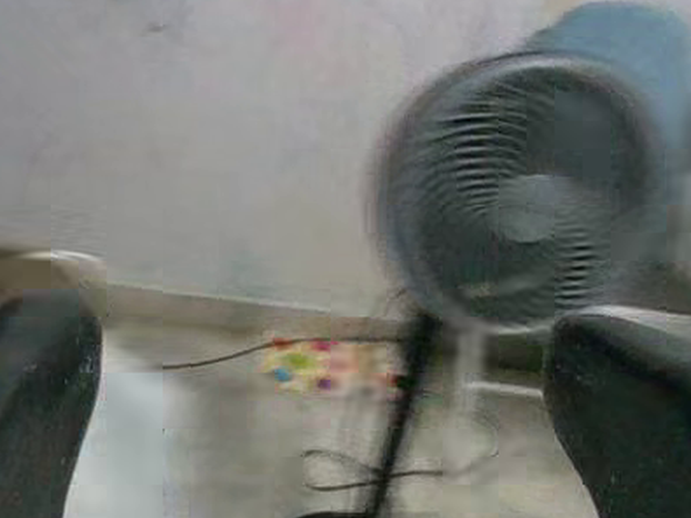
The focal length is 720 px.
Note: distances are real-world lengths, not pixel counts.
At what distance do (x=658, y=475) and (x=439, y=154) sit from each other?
555mm

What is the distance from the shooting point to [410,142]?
610 millimetres

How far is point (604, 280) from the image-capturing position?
680 mm

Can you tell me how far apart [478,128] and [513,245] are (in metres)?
0.11

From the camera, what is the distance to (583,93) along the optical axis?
632mm

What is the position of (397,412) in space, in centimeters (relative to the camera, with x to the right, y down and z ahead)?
(6.1, 18.2, 84.9)

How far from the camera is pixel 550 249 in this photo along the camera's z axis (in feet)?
2.18

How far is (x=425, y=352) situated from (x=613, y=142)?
11.97 inches

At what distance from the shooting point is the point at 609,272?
679 mm

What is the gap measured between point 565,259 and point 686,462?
61.9 cm

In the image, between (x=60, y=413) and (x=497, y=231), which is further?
(x=497, y=231)

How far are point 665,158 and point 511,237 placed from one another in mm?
150

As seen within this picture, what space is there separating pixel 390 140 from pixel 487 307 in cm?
18.0

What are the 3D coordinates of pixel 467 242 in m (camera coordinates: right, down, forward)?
(0.108, -0.014, 0.654)

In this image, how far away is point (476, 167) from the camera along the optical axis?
2.069 ft

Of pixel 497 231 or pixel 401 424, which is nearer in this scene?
pixel 497 231

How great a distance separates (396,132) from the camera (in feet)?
2.03

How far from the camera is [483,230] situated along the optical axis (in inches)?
25.53

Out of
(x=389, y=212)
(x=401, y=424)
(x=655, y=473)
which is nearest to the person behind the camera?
(x=655, y=473)

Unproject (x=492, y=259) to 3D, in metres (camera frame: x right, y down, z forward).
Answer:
(0.131, 0.001, 0.662)

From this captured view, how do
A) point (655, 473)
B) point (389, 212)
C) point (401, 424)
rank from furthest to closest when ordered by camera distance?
point (401, 424) > point (389, 212) > point (655, 473)

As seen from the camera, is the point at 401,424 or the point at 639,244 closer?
the point at 639,244

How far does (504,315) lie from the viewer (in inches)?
26.67
